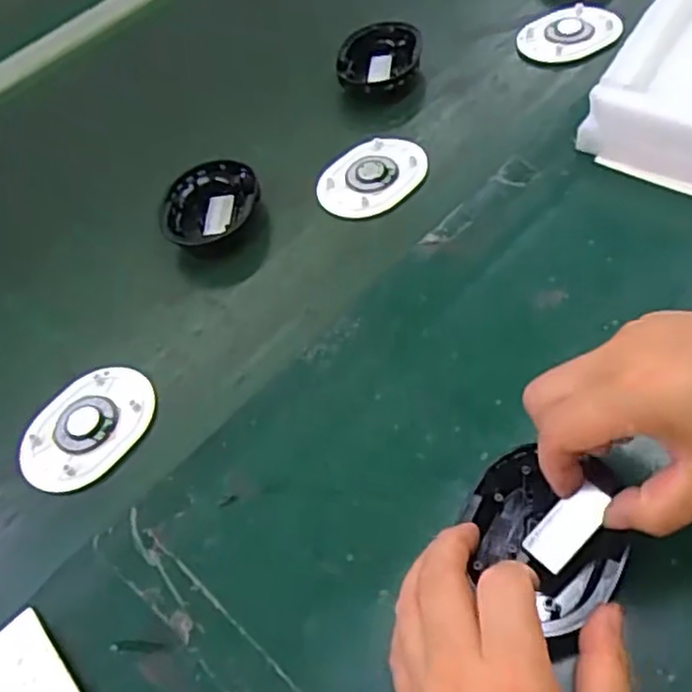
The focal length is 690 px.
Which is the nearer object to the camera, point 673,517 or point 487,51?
point 673,517

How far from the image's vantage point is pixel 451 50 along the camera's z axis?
24.46 inches

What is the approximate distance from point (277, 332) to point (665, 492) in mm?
252

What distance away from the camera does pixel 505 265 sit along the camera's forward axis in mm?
448

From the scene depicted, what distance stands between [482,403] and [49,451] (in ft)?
0.867

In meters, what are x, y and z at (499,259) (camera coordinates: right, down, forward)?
(0.100, -0.056, 0.452)

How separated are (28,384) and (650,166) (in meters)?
0.445

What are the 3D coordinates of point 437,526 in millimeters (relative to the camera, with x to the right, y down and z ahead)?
(47, 92, 354)

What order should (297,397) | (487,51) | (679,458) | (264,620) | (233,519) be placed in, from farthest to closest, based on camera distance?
(487,51)
(297,397)
(233,519)
(264,620)
(679,458)

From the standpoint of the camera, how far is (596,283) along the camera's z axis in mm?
435

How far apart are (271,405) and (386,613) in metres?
0.141

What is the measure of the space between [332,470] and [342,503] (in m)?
0.021

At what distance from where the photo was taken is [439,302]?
436 mm

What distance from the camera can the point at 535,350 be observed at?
1.351 ft

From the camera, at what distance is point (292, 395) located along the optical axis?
419 mm

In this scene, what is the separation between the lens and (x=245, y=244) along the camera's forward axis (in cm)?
51.4

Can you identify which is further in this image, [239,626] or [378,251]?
[378,251]

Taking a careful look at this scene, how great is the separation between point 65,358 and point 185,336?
0.084 metres

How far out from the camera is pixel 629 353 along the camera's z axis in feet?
0.930

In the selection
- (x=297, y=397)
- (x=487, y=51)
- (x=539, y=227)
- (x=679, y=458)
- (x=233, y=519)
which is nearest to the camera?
(x=679, y=458)

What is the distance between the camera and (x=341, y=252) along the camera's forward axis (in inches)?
19.20

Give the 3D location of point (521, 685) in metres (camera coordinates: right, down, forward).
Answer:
(0.061, 0.119, 0.243)

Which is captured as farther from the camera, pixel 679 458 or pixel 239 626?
pixel 239 626
